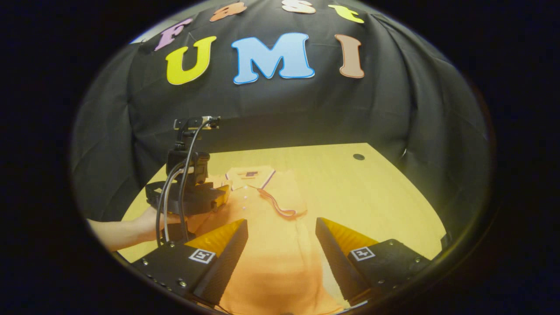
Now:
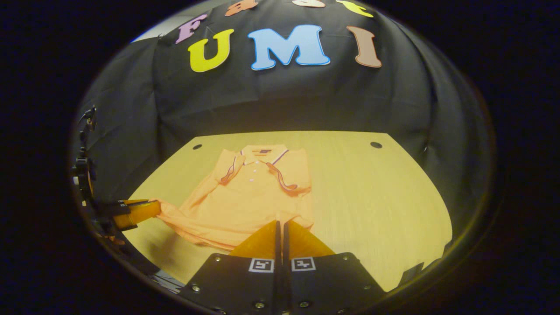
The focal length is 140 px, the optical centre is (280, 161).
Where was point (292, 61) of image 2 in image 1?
[275, 73]
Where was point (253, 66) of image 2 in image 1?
[235, 80]
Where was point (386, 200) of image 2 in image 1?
[377, 212]
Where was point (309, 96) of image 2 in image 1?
[291, 112]
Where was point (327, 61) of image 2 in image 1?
[311, 73]
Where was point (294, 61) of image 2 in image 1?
[278, 74]
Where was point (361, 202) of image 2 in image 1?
[355, 218]
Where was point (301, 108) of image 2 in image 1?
[283, 123]
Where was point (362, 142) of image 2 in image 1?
[345, 155]
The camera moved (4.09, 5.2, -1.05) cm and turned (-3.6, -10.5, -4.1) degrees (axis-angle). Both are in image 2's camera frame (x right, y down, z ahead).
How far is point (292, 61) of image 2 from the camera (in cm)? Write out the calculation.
Same point in image 1: (275, 73)
Lens distortion: too large to triangulate
Estimated depth ~ 45.7 cm
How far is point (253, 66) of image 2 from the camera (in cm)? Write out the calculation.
Same point in image 1: (235, 80)
Lens distortion: too large to triangulate
Estimated depth ~ 49.4 cm
